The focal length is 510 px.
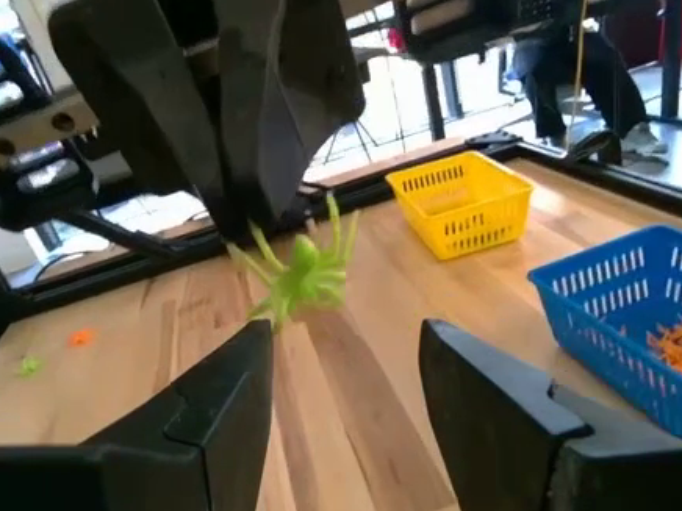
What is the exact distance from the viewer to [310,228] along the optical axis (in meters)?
0.664

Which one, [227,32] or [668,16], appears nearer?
[227,32]

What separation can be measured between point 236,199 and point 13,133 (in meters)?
0.101

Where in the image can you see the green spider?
(299, 269)

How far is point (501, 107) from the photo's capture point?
3651 millimetres

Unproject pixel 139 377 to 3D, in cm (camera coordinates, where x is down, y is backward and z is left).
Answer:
(11.4, -46.1, 18.7)

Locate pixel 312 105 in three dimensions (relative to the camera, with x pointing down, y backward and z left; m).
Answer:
(-0.043, -0.146, 0.009)

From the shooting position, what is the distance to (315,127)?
0.475 ft

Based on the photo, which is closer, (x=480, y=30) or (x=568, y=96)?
(x=480, y=30)

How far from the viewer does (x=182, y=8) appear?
0.461 ft

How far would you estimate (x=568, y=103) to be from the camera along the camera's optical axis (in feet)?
9.489

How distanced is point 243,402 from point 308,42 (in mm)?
103

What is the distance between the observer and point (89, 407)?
43.6 centimetres

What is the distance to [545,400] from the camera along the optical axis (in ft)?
0.236

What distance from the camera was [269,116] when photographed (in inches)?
4.05

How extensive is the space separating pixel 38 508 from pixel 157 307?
58.0 centimetres

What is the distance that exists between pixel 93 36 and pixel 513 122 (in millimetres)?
3546

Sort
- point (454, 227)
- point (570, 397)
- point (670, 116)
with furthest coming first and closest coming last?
point (670, 116)
point (454, 227)
point (570, 397)
